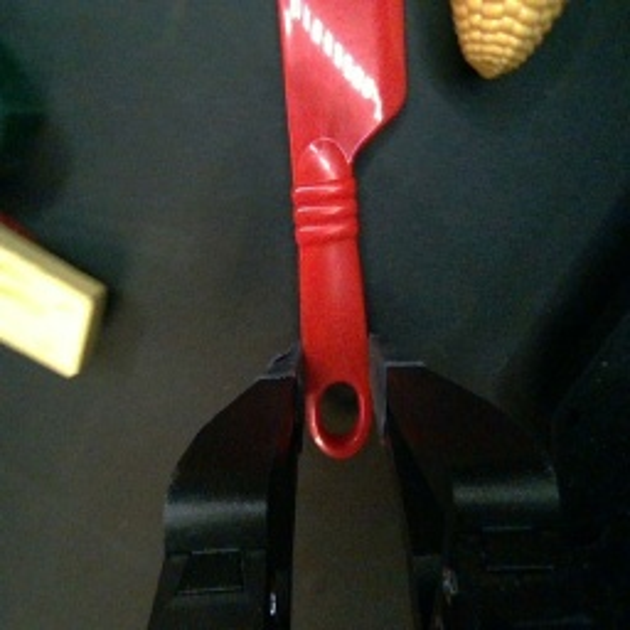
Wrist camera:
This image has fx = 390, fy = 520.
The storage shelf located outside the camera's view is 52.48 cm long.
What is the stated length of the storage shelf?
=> 52.48 cm
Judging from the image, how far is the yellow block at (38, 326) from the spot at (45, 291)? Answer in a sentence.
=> From the yellow block at (38, 326) to the spot at (45, 291) it is 0.9 cm.
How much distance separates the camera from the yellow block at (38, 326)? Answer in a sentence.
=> The yellow block at (38, 326) is at a depth of 12.2 cm.
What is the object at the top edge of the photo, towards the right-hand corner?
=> A toy corn cob
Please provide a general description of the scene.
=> A black two-fingered gripper reaches in from the bottom of the photo, with the handle of a red toy knife between its fingers. A pale yellow block lies at the left edge and part of a yellow corn cob is visible at the upper right. The surface beneath them is dark, and a dark green object is partly visible at the upper left.
